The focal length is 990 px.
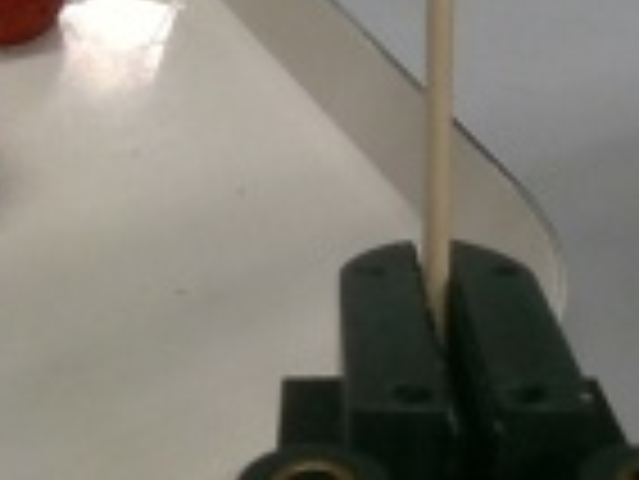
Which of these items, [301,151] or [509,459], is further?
[301,151]

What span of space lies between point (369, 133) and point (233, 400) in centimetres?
7.0

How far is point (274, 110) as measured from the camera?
0.206 meters

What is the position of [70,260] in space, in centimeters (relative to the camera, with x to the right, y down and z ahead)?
(-4.2, 0.4, 16.7)

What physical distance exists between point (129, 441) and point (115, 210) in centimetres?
4.7

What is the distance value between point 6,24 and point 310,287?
0.079 m

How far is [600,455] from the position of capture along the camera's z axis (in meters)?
0.071

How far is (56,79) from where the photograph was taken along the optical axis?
19.7 centimetres

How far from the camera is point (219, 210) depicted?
0.183 m

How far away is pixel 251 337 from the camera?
165 mm

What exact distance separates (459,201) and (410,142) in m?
0.016

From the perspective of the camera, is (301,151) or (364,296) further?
(301,151)

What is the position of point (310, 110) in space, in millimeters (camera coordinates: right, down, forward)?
(-2, -27, 208)

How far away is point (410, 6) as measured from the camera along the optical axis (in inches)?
9.89

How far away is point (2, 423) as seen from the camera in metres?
0.144

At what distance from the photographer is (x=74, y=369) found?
0.502 feet

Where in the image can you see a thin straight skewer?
(441, 2)

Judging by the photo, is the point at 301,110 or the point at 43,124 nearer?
the point at 43,124
